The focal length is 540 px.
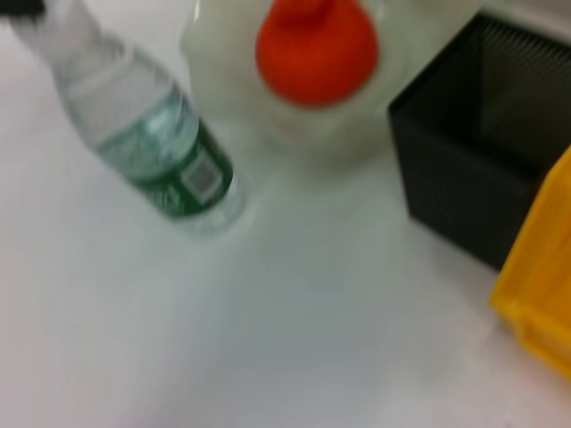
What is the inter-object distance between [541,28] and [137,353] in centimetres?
34.2

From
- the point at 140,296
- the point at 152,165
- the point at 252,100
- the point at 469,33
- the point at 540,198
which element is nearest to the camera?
the point at 540,198

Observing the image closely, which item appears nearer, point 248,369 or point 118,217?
point 248,369

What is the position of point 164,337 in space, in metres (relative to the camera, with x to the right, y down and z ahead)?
(-0.078, 0.075, 0.333)

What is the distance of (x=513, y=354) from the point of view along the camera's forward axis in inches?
10.88

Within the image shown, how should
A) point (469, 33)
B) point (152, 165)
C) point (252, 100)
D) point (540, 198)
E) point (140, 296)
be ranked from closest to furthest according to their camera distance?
1. point (540, 198)
2. point (469, 33)
3. point (152, 165)
4. point (140, 296)
5. point (252, 100)

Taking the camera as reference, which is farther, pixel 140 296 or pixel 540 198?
pixel 140 296

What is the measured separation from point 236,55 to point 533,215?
26.8cm

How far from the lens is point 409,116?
252 millimetres

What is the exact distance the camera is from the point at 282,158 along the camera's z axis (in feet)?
1.24

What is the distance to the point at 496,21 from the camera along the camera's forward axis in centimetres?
24.8

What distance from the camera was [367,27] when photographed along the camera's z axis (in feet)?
1.20

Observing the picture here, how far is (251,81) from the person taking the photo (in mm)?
404

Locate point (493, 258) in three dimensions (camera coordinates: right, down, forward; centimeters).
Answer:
(10.6, 2.3, 28.5)

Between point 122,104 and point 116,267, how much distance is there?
14.5 cm

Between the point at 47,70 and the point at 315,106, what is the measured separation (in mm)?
269

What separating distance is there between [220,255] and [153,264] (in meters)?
0.05

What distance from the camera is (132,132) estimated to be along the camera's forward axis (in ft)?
0.89

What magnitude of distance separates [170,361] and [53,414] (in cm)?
7.9

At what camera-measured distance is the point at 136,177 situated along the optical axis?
295 mm

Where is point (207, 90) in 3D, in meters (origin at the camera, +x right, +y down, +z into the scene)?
(-0.061, -0.091, 0.394)

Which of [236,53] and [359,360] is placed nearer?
[359,360]

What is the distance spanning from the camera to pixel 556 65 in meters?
0.25
